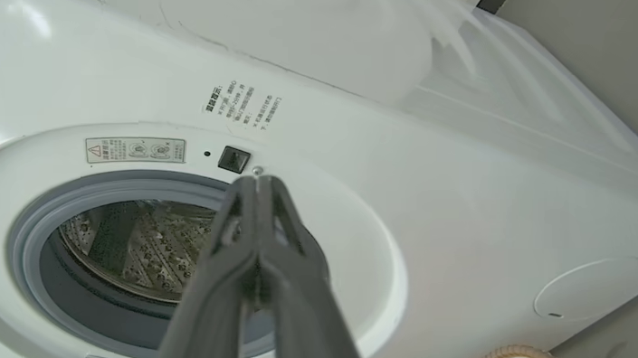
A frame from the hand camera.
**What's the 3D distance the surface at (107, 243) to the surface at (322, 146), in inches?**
It comes to 18.7 inches.

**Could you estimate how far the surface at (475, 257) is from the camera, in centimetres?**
It's roughly 44.5 centimetres from the lens.

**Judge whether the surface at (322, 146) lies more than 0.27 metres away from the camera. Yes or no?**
yes

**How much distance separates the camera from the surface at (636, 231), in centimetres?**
Maybe 44.4 centimetres.

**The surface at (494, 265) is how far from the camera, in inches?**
Estimated at 17.9 inches.

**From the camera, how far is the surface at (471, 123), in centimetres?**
Looks like 37.3 centimetres.

